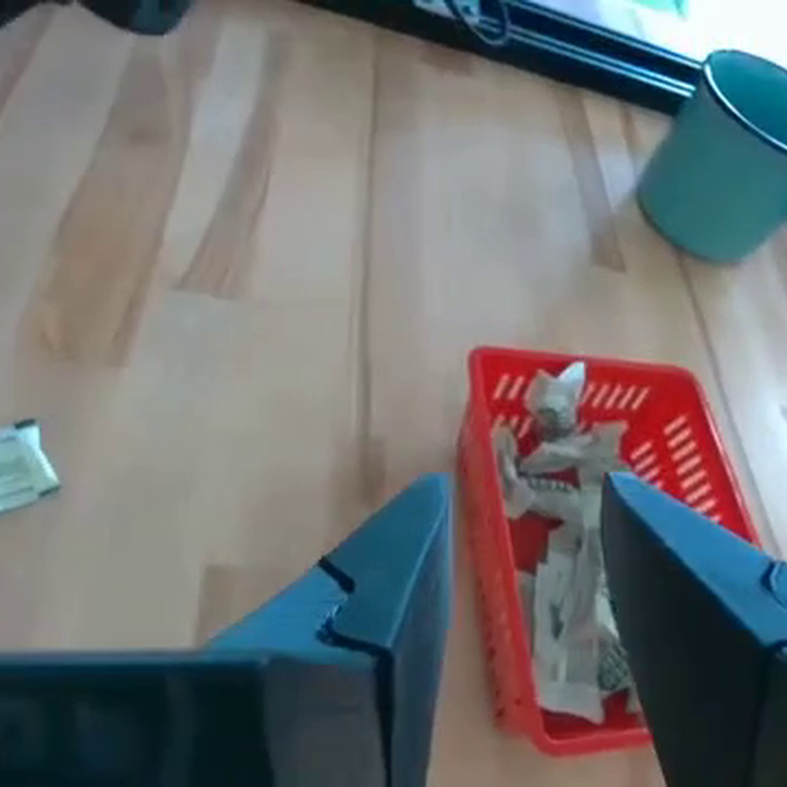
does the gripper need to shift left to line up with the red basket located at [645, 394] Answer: Nope.
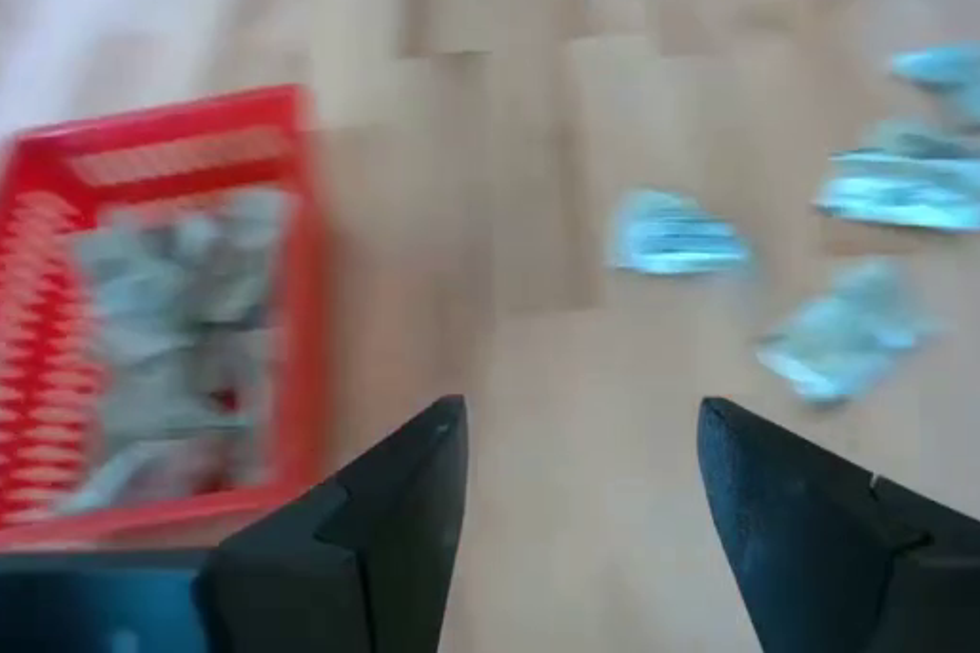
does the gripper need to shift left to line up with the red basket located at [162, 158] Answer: Yep.
